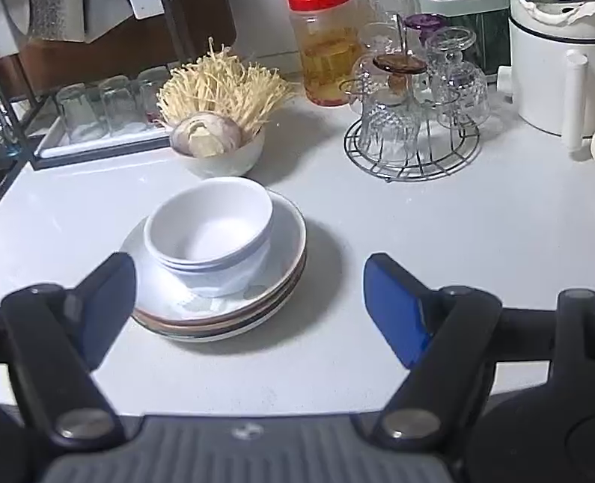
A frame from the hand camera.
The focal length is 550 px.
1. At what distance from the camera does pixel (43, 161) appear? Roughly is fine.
78 cm
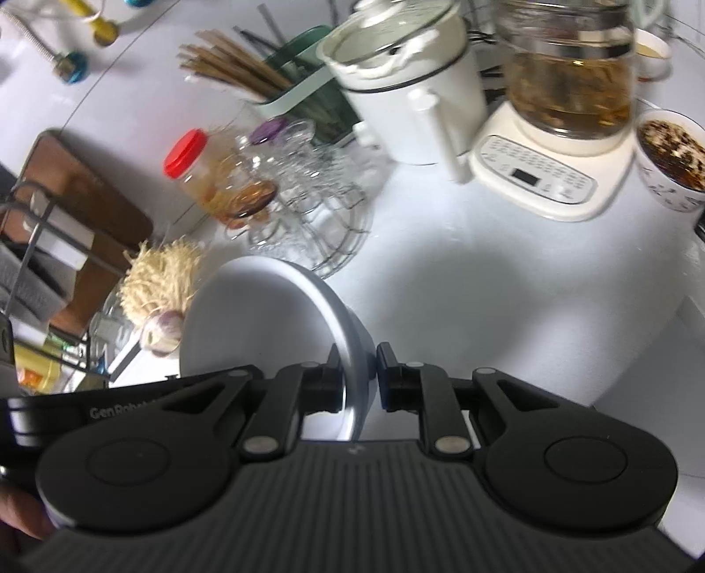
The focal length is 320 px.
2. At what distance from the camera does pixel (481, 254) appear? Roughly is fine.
32 cm
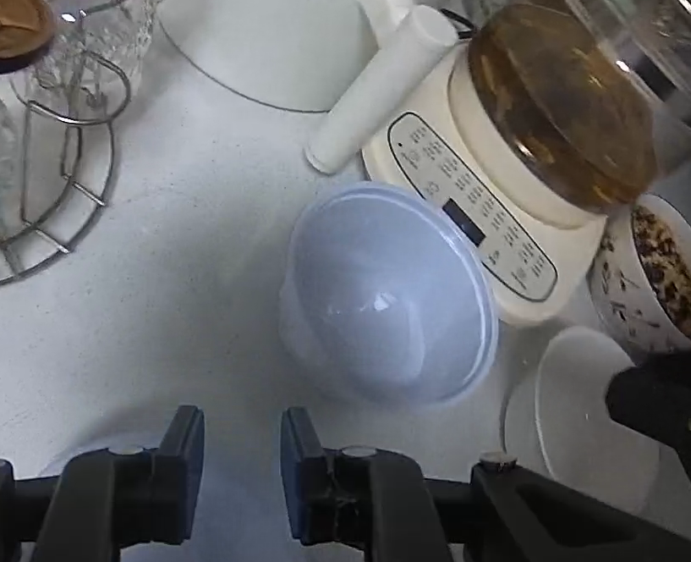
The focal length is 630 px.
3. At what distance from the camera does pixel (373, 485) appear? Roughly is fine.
10 cm
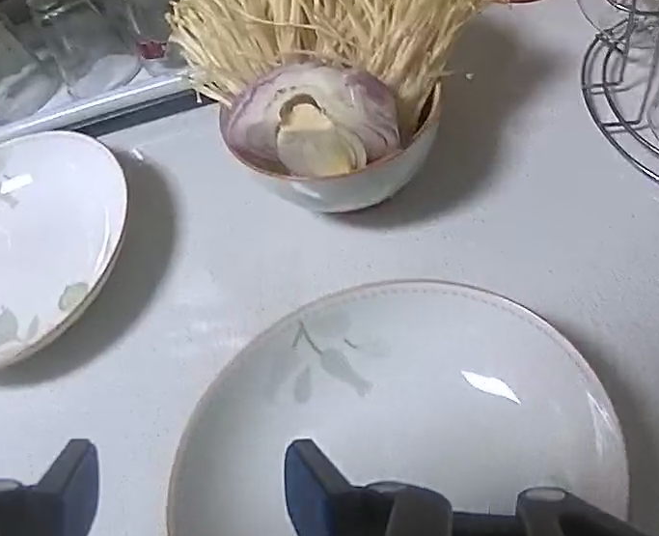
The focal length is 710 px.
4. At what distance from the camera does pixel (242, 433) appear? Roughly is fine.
30 cm
